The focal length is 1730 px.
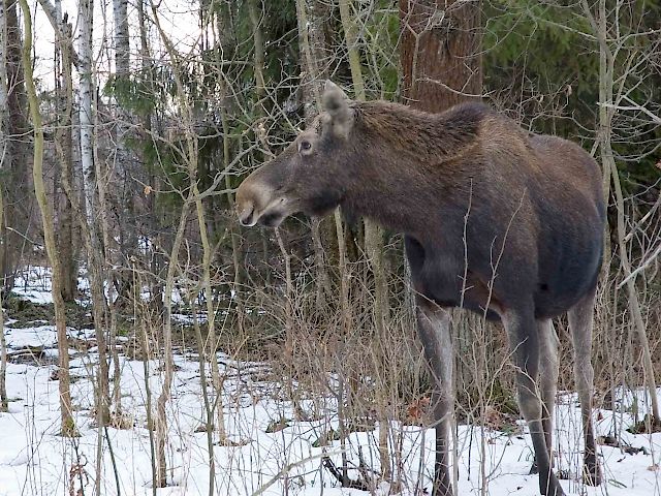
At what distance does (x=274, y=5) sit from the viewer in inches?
1013

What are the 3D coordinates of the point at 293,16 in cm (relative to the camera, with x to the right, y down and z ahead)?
(-54, -341, 2542)

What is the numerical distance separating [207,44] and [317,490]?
18.9 m

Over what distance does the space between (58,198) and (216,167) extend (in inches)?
620

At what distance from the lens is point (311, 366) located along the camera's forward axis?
1072 centimetres

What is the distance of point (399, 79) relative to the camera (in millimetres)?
14953

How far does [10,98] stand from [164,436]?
2716 centimetres

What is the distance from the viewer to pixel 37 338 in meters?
27.6

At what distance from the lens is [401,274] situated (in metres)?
21.0

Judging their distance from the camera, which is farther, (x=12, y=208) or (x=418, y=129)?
(x=12, y=208)

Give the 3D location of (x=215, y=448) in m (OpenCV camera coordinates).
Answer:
(-0.85, 1.48, 12.75)

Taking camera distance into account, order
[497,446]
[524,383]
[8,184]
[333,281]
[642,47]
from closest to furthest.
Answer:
[524,383] → [497,446] → [642,47] → [333,281] → [8,184]

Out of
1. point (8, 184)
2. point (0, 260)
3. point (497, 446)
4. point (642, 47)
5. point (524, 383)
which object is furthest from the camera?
point (8, 184)

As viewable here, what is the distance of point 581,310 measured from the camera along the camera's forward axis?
1166 centimetres

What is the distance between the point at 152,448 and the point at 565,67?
1361 centimetres

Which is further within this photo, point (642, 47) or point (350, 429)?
point (642, 47)

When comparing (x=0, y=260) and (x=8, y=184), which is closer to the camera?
(x=0, y=260)

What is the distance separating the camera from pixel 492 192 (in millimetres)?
9555

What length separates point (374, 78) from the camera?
64.7ft

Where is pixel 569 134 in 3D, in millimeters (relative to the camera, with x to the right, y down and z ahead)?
(2844, -1345, 20547)

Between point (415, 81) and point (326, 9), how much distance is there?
28.2 feet

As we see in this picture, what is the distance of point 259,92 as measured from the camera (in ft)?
74.0

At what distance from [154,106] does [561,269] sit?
16048 millimetres
